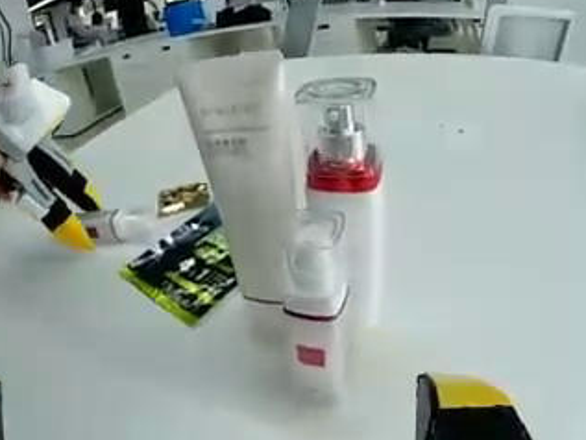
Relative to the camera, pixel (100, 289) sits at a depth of 13.1 inches.
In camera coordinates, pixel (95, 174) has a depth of 22.8 inches.
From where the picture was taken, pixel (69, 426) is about 8.2 inches away.
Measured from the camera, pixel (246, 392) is 9.1 inches away.
